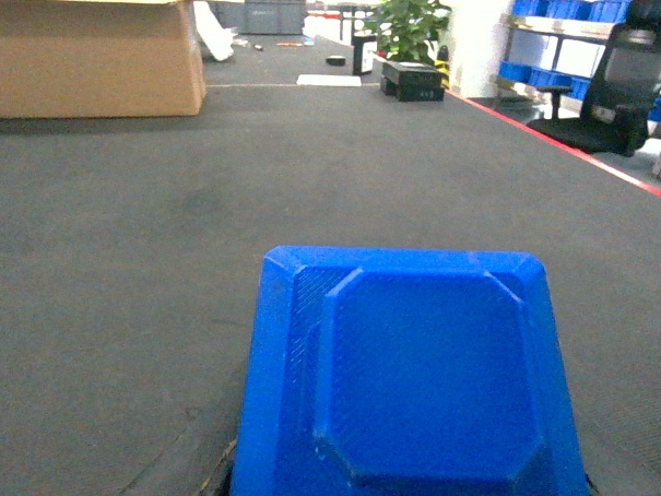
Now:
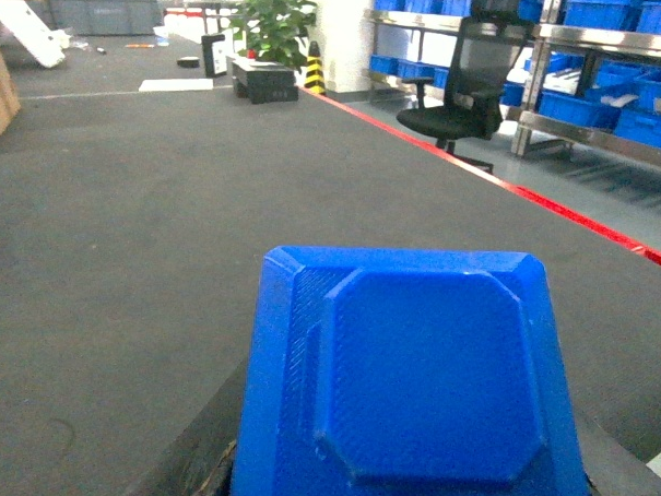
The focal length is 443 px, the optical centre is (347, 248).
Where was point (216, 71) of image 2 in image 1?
[363, 70]
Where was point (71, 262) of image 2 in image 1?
[271, 220]
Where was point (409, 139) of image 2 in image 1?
[559, 145]
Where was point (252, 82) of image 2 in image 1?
[403, 81]
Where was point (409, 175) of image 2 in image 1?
[562, 179]
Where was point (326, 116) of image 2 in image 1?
[472, 117]
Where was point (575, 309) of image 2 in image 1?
out of view
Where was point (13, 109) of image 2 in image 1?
[203, 94]
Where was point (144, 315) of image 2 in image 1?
hidden
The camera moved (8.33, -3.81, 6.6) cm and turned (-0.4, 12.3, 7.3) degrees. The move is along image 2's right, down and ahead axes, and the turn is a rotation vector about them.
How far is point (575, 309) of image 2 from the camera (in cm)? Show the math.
Same point in image 1: out of view, so can't triangulate
Estimated depth ≈ 47.2 cm
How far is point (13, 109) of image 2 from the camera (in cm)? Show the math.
Same point in image 1: (203, 94)
Lens distortion: small
Corrected for the turn = (203, 94) rotated by (0.4, -12.3, -7.3) degrees = (66, 102)
Shift in x = 66 − 13 = 53 px
Pixels from centre = 66 − 347 = -281 px
Depth = (focal length × move right − pixels from centre × move ahead) ÷ shift = (443 × 8.33 − (-281) × 6.6) ÷ 53 = (3690.19 − (-1854.6)) ÷ 53 = 5544.79 ÷ 53 = 104.6 cm
